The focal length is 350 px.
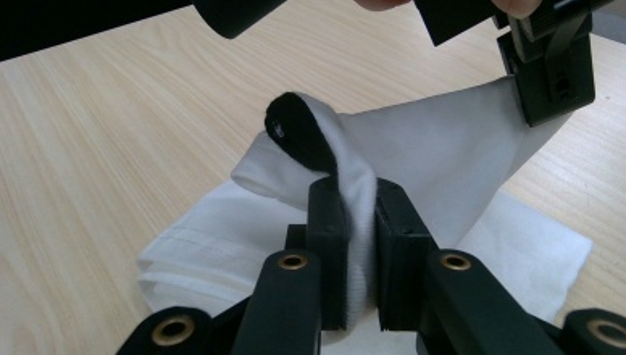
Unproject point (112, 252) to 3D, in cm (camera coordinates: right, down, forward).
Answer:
(-11.3, 4.2, 19.8)

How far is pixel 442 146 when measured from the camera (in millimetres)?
129

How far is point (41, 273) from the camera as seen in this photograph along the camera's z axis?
189 mm

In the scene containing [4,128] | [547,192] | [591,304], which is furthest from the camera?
[4,128]

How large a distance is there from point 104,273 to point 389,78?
261 mm

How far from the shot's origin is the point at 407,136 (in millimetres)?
129

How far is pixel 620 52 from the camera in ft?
1.119

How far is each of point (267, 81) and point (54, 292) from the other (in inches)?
8.53

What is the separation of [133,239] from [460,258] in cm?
19.0

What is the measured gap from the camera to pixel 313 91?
0.302m

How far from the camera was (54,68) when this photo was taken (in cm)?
33.4

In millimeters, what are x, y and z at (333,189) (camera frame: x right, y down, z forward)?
(6, 3, 96)

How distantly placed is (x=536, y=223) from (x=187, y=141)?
0.236 meters

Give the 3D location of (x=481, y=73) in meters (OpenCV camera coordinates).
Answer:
(0.155, -0.095, 0.319)

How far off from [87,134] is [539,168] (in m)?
0.329

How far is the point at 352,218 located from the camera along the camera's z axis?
90 mm

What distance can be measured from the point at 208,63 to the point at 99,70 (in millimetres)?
102

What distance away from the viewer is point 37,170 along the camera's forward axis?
24.3 centimetres

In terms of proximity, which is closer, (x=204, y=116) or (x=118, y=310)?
(x=118, y=310)

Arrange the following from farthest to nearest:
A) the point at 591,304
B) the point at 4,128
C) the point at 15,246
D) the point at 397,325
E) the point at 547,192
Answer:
the point at 4,128
the point at 547,192
the point at 15,246
the point at 591,304
the point at 397,325

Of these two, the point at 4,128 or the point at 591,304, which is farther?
the point at 4,128

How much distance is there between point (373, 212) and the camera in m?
0.091
